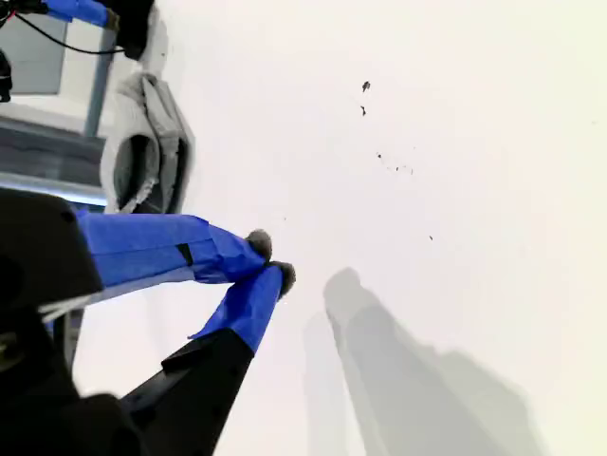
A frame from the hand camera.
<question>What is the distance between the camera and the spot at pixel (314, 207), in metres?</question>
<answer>0.161 m</answer>
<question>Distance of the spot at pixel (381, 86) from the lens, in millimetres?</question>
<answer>138 mm</answer>
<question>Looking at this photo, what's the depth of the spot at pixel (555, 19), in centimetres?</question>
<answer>9.3 cm</answer>
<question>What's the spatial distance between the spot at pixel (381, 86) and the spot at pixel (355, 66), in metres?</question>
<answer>0.020 m</answer>
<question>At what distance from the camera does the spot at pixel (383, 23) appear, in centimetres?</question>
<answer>14.3 cm</answer>
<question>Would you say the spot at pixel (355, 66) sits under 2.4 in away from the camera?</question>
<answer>no</answer>
